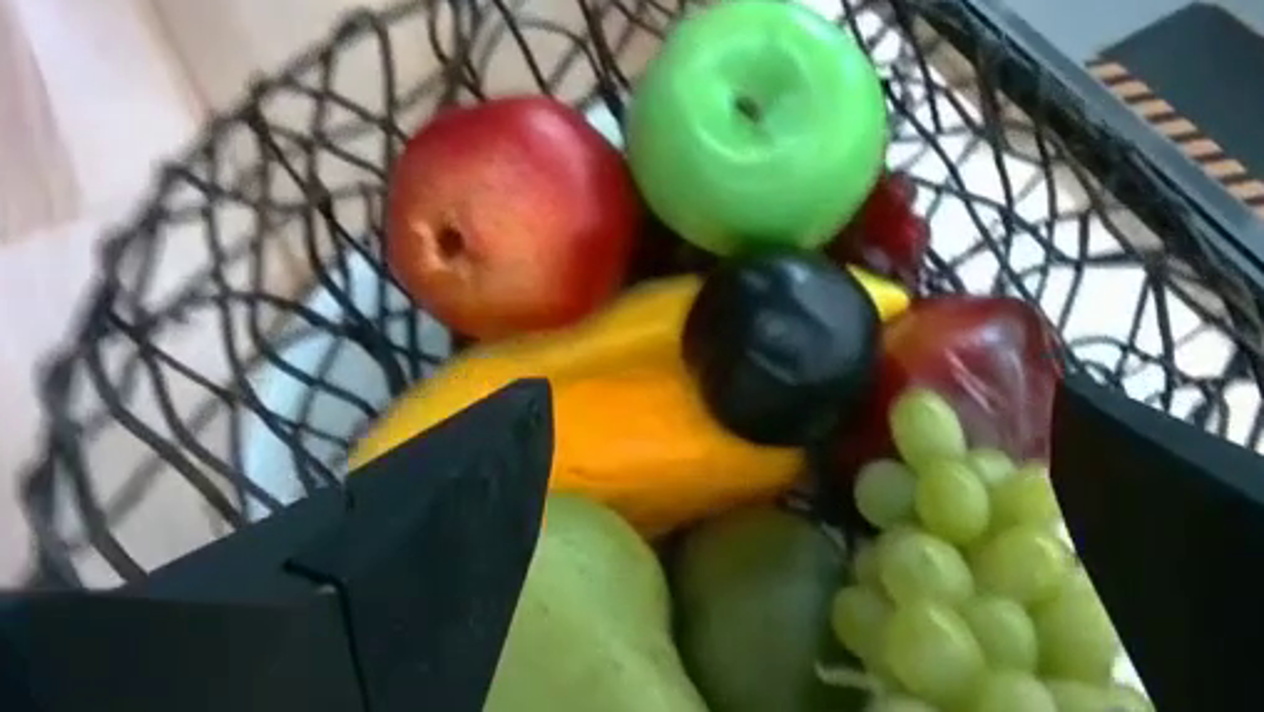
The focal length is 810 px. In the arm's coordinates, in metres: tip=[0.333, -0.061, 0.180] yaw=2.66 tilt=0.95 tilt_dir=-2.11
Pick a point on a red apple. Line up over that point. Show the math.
Red apple: at (511, 215)
Spot straight below the gripper: (742, 612)
Error right in the image ~ -0.070 m
Error up in the image ~ 0.098 m
Image right, in the arm's axes = (cos(yaw), sin(yaw)) = (cos(2.66), sin(2.66)) = (-0.886, 0.463)
Image up, in the arm's axes = (-sin(yaw), cos(yaw)) = (-0.463, -0.886)
Move = error right * image right + error up * image up = -0.070 * (-0.886, 0.463) + 0.098 * (-0.463, -0.886) = (0.017, -0.119) m
Goal = tip + move = (0.333, -0.061) + (0.017, -0.119) = (0.350, -0.180) m
Length of the move = sqrt(0.017**2 + (-0.119)**2) = 0.120 m
Lined up before the move (within 0.02 m)? 0.120 >= 0.02, so no
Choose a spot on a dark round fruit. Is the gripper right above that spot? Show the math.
Dark round fruit: at (785, 347)
Spot straight below the gripper: (742, 612)
Error right in the image ~ 0.008 m
Error up in the image ~ 0.062 m
Image right, in the arm's axes = (cos(yaw), sin(yaw)) = (cos(2.66), sin(2.66)) = (-0.886, 0.463)
Image up, in the arm's axes = (-sin(yaw), cos(yaw)) = (-0.463, -0.886)
Move = error right * image right + error up * image up = 0.008 * (-0.886, 0.463) + 0.062 * (-0.463, -0.886) = (-0.036, -0.051) m
Goal = tip + move = (0.333, -0.061) + (-0.036, -0.051) = (0.297, -0.112) m
Length of the move = sqrt((-0.036)**2 + (-0.051)**2) = 0.062 m
Lined up (within 0.02 m)? 0.062 >= 0.02, so no
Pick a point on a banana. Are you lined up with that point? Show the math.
Banana: at (585, 419)
Spot straight below the gripper: (742, 612)
Error right in the image ~ -0.047 m
Error up in the image ~ 0.054 m
Image right, in the arm's axes = (cos(yaw), sin(yaw)) = (cos(2.66), sin(2.66)) = (-0.886, 0.463)
Image up, in the arm's axes = (-sin(yaw), cos(yaw)) = (-0.463, -0.886)
Move = error right * image right + error up * image up = -0.047 * (-0.886, 0.463) + 0.054 * (-0.463, -0.886) = (0.017, -0.070) m
Goal = tip + move = (0.333, -0.061) + (0.017, -0.070) = (0.350, -0.131) m
Length of the move = sqrt(0.017**2 + (-0.070)**2) = 0.072 m
Lined up (within 0.02 m)? 0.072 >= 0.02, so no
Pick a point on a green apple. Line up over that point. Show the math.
Green apple: at (755, 115)
Spot straight below the gripper: (742, 612)
Error right in the image ~ -0.002 m
Error up in the image ~ 0.127 m
Image right, in the arm's axes = (cos(yaw), sin(yaw)) = (cos(2.66), sin(2.66)) = (-0.886, 0.463)
Image up, in the arm's axes = (-sin(yaw), cos(yaw)) = (-0.463, -0.886)
Move = error right * image right + error up * image up = -0.002 * (-0.886, 0.463) + 0.127 * (-0.463, -0.886) = (-0.057, -0.113) m
Goal = tip + move = (0.333, -0.061) + (-0.057, -0.113) = (0.276, -0.174) m
Length of the move = sqrt((-0.057)**2 + (-0.113)**2) = 0.127 m
Lined up before the move (within 0.02 m)? 0.127 >= 0.02, so no
